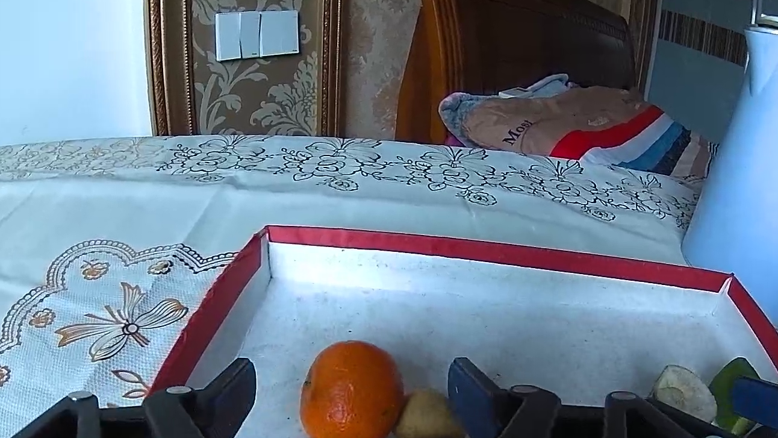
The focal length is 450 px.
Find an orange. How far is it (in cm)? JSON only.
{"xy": [351, 396], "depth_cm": 15.1}
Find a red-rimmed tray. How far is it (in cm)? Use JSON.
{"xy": [478, 248], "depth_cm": 24.9}
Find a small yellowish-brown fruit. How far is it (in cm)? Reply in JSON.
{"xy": [430, 423], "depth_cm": 15.6}
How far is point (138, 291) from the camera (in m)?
0.250
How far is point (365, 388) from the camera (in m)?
0.153
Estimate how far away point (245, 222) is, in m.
0.327
